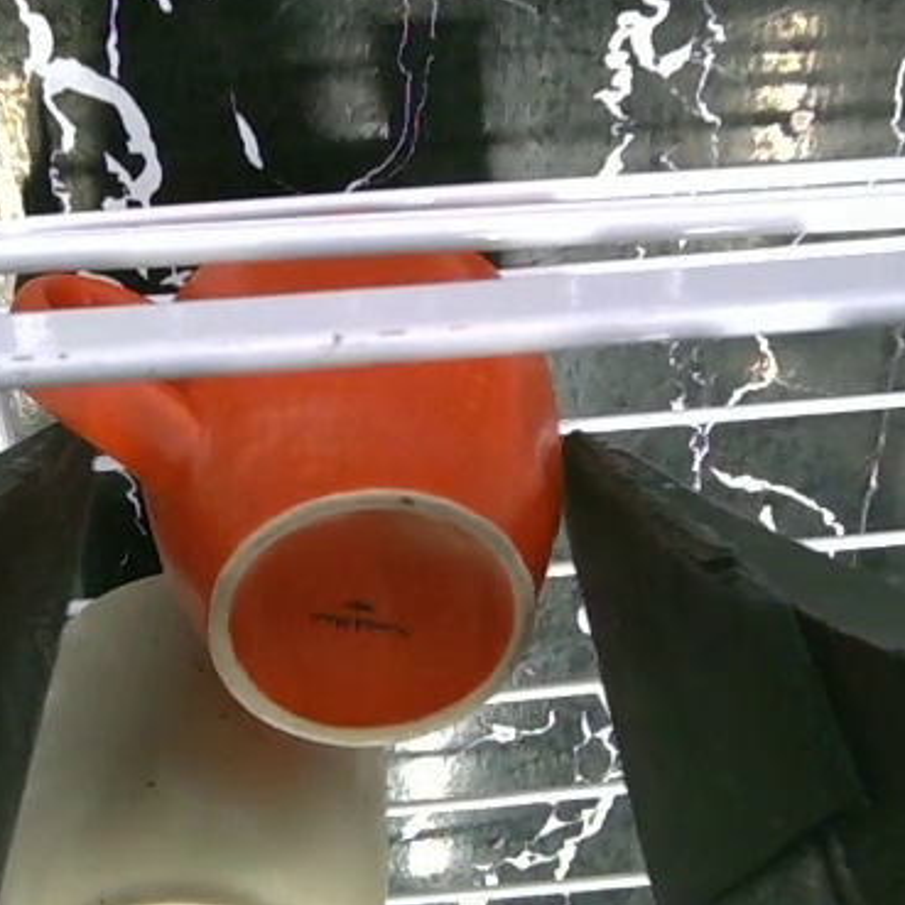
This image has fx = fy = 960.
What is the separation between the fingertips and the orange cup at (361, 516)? 4.9 cm
